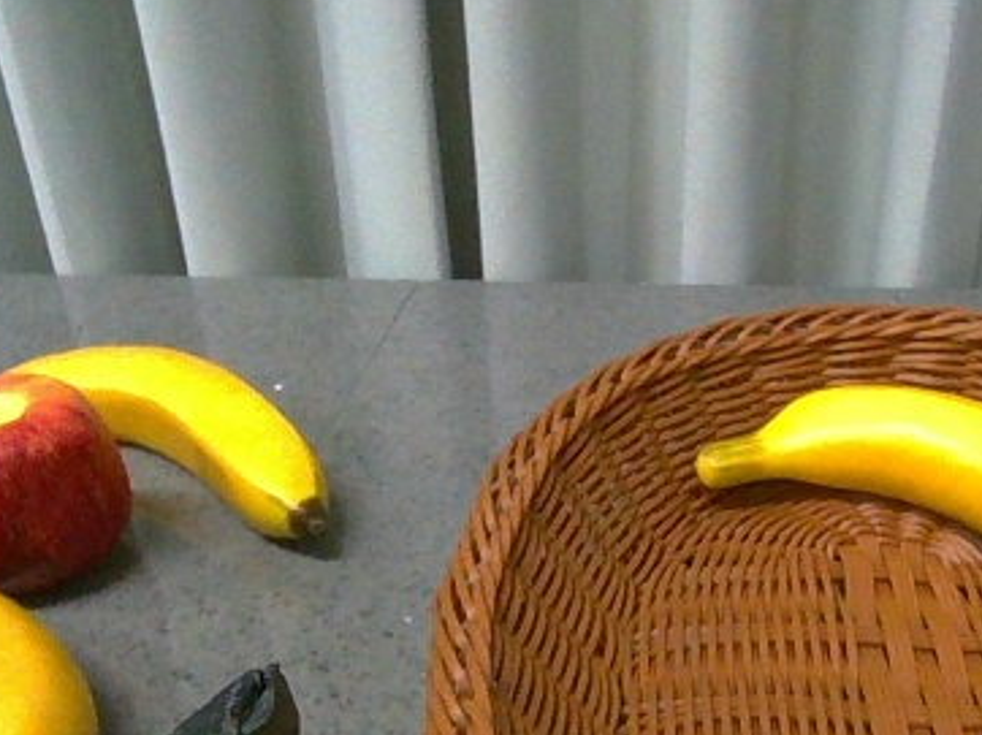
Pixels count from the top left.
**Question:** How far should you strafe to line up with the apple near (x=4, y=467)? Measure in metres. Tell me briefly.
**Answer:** Around 0.202 m left.

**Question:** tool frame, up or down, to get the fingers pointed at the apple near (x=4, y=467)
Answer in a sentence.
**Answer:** You'd move down.

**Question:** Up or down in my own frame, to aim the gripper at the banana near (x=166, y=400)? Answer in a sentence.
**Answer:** Go down.

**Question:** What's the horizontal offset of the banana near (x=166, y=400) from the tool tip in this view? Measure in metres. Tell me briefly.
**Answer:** Just about 0.184 m left.

